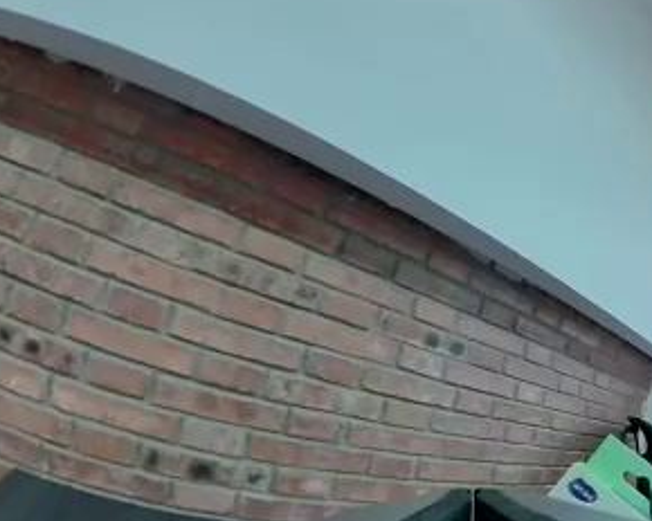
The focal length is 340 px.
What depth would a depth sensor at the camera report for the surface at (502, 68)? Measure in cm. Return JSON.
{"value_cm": 70.0}
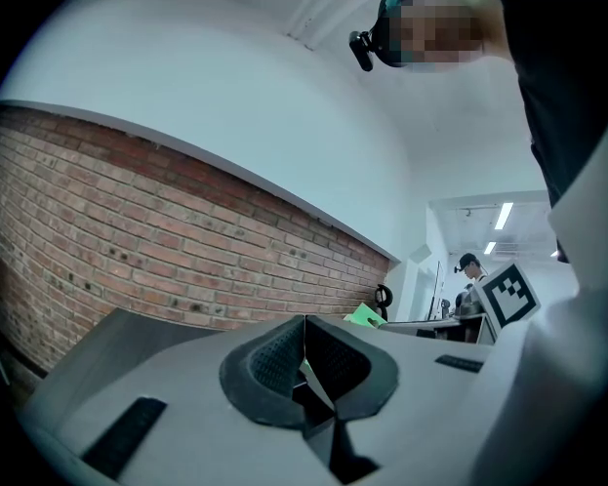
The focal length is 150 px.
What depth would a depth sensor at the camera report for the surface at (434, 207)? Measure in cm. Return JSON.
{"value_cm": 135.7}
